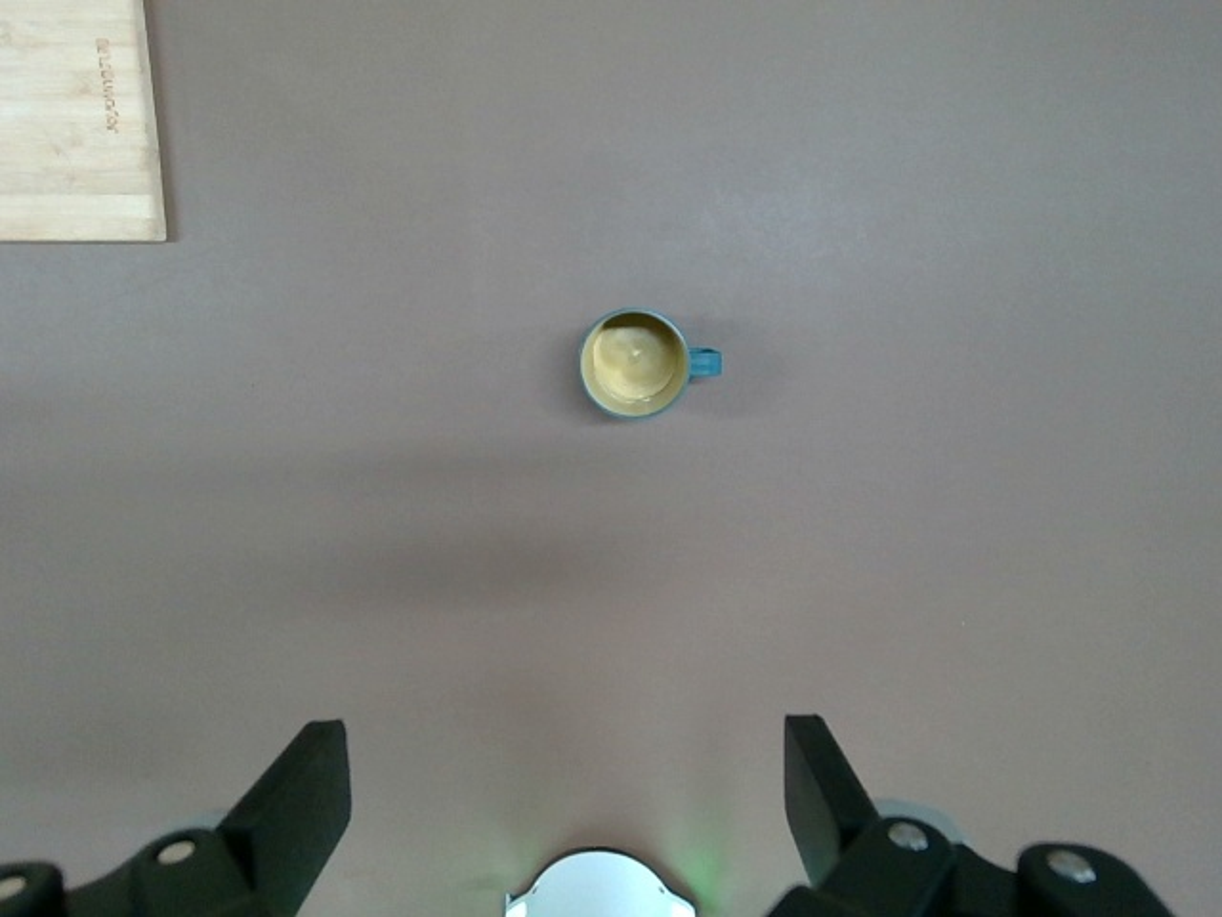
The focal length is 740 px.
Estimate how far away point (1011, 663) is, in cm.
66.1
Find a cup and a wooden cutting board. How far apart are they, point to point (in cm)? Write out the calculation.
Cup: at (634, 365), depth ≈ 61.9 cm
Wooden cutting board: at (77, 113), depth ≈ 59.9 cm
Gap across the image ≈ 50.0 cm
Depth gap = 61.9 − 59.9 = 2.0 cm
Straight-line distance = √(gap across the image² + depth gap²) = √(50.0² + 2.0²) = 50.0 cm
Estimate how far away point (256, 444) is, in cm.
65.0
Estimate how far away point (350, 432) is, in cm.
64.5
